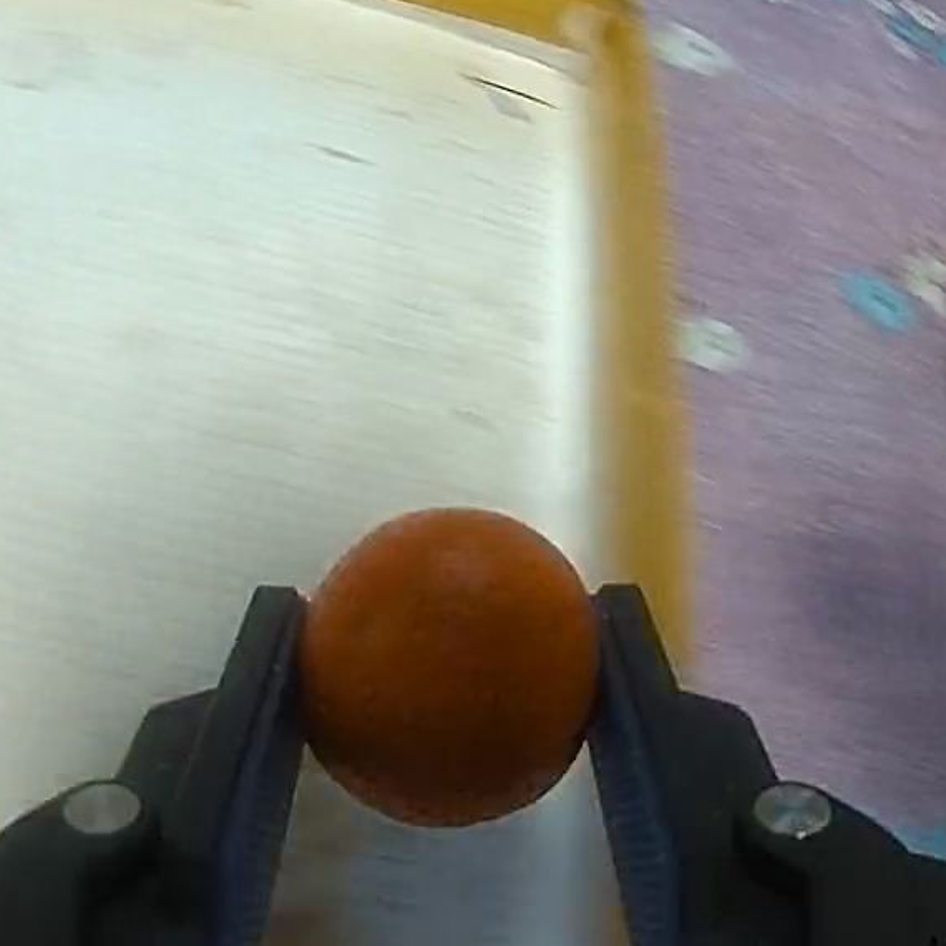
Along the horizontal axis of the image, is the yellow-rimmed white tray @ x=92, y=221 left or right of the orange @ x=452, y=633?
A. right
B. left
B.
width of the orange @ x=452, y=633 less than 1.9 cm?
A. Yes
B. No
B.
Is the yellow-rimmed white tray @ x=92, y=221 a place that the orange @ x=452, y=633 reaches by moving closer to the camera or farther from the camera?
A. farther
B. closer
A.
